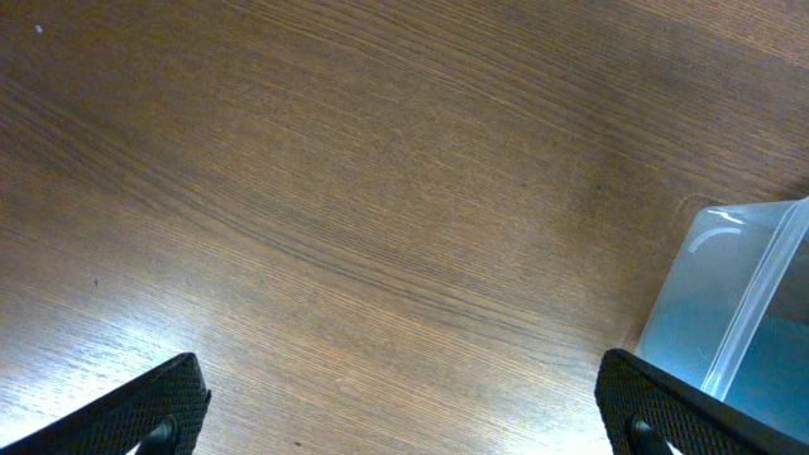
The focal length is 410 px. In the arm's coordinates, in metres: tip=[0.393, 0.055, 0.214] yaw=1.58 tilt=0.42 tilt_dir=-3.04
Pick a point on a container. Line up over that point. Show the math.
Container: pixel (726, 333)
Going straight down, the gripper lands at: (415, 260)
Gap right in the image: about 0.161 m
Gap up in the image: about -0.023 m
Image right, in the arm's axes = (cos(yaw), sin(yaw)) = (cos(1.58), sin(1.58)) = (-0.009, 1.000)
Image up, in the arm's axes = (-sin(yaw), cos(yaw)) = (-1.000, -0.009)
Move = gap right * image right + gap up * image up = 0.161 * (-0.009, 1.000) + (-0.023) * (-1.000, -0.009) = (0.022, 0.161) m
Target = tip + move = (0.393, 0.055) + (0.022, 0.161) = (0.415, 0.216) m
Distance to move = sqrt(0.022^2 + 0.161^2) = 0.162 m
Lined up to begin with (within 0.02 m)? 0.162 >= 0.02, so no
